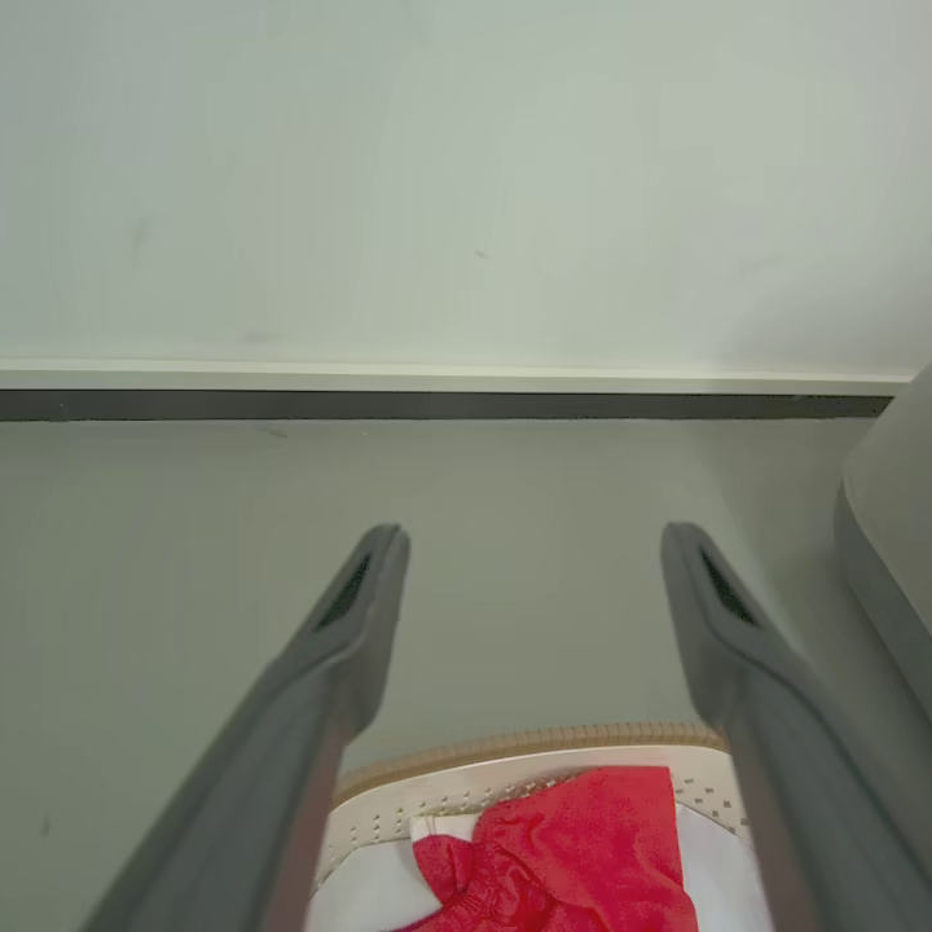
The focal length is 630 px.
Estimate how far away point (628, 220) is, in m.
0.568
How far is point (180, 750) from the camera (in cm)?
43.9
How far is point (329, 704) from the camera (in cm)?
7.7
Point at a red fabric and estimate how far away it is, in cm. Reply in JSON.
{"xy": [570, 862], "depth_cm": 34.2}
